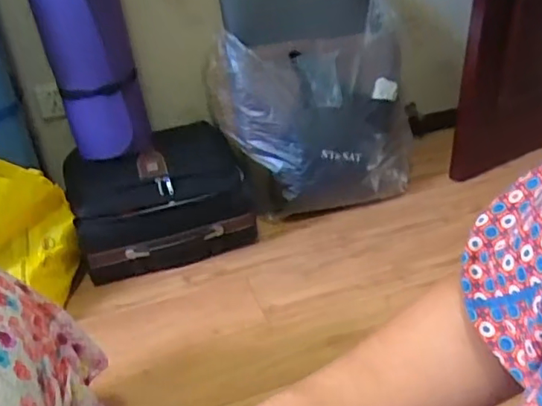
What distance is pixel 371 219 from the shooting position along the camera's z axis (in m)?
1.55

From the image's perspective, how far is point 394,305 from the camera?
124.1 centimetres

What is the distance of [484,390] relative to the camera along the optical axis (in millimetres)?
378

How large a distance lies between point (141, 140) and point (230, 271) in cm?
40.6

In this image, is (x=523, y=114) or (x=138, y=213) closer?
(x=138, y=213)

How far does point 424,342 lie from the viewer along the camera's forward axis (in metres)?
0.38

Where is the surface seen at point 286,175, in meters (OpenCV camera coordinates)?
(0.043, -0.076, 1.546)

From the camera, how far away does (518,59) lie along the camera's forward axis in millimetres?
1451

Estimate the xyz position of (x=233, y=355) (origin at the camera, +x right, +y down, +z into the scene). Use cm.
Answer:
(-7.9, 32.1, 115.2)

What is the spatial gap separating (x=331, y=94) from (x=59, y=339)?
952 millimetres

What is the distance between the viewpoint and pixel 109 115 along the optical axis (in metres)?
1.33

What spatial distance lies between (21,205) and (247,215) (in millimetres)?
528

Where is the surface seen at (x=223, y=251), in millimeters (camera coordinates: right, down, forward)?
(-122, 125, 1413)

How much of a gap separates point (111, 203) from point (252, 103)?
1.566ft

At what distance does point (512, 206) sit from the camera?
0.38 m

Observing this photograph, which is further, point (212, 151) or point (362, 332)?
point (212, 151)

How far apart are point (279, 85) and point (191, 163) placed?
1.050ft

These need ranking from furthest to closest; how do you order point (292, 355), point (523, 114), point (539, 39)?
point (523, 114)
point (539, 39)
point (292, 355)

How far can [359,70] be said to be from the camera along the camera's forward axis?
150.1cm

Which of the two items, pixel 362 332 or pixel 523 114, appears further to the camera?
pixel 523 114

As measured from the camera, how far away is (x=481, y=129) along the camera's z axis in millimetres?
1589

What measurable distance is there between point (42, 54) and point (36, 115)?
0.792 feet

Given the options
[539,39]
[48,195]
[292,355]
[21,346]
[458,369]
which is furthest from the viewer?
[539,39]
